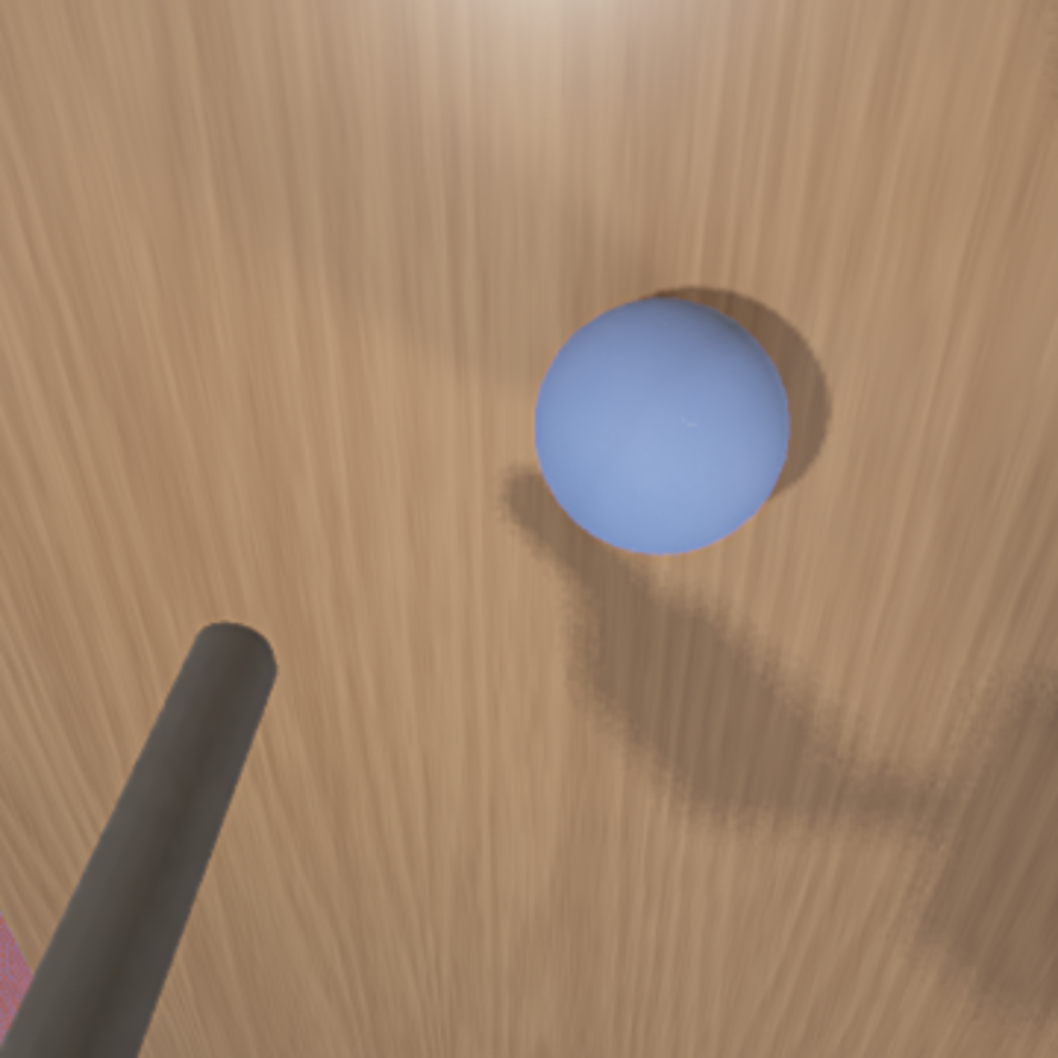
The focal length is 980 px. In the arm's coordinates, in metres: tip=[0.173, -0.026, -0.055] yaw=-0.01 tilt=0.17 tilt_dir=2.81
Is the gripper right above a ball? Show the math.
Ball: pixel (662, 427)
Where the gripper would land: (699, 501)
Gap right in the image ≈ -0.006 m
Gap up in the image ≈ 0.013 m
Image right, in the arm's axes = (cos(yaw), sin(yaw)) = (cos(-0.01), sin(-0.01)) = (1.000, -0.010)
Image up, in the arm's axes = (-sin(yaw), cos(yaw)) = (0.010, 1.000)
Move = gap right * image right + gap up * image up = -0.006 * (1.000, -0.010) + 0.013 * (0.010, 1.000) = (-0.006, 0.013) m
New position = tip + move = (0.173, -0.026) + (-0.006, 0.013) = (0.167, -0.013) m
Distance to move = sqrt((-0.006)^2 + 0.013^2) = 0.014 m
Lined up (within 0.02 m)? 0.014 < 0.02, so yes
